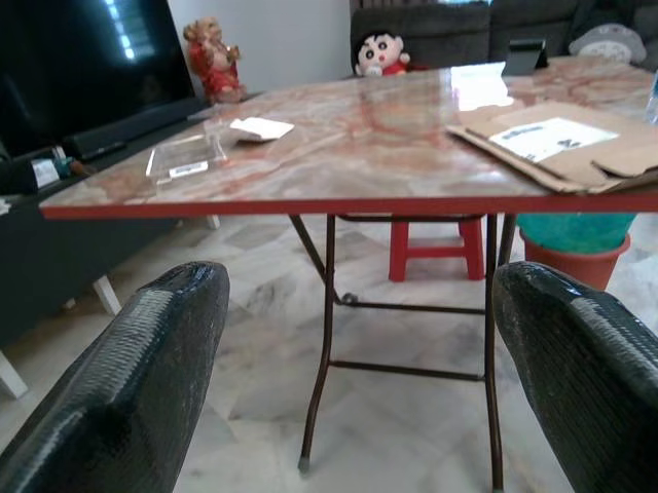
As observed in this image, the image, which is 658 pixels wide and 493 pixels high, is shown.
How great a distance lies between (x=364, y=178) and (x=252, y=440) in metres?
0.796

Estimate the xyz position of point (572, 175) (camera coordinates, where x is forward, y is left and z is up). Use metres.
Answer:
(0.384, -0.221, 0.064)

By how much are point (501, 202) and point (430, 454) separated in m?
0.729

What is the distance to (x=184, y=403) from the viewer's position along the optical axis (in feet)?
0.243

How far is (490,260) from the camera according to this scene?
0.862 metres

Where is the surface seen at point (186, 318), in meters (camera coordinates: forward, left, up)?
(0.073, 0.026, -0.013)

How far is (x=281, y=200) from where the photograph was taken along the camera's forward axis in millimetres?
455

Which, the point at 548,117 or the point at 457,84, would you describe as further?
the point at 457,84

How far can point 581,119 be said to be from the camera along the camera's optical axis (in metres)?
0.505

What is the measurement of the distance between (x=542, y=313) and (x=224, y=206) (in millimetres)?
434

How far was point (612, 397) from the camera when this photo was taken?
61 mm

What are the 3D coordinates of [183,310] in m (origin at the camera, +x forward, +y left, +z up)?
(0.073, 0.026, -0.012)

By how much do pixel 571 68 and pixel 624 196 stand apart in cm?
69.3

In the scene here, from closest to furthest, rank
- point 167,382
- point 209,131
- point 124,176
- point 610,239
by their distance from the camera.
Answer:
point 167,382, point 124,176, point 209,131, point 610,239

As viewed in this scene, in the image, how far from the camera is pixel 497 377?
3.589 ft

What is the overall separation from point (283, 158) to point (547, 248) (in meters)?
0.824

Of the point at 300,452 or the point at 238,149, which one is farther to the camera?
the point at 300,452

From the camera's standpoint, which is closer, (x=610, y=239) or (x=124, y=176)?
(x=124, y=176)

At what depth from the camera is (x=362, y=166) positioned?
1.664ft

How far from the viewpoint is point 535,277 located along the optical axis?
0.087m

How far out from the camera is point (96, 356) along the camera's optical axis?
6.0cm

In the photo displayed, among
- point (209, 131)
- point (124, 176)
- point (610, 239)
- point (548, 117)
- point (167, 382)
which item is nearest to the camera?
point (167, 382)

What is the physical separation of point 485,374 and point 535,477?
0.231 metres
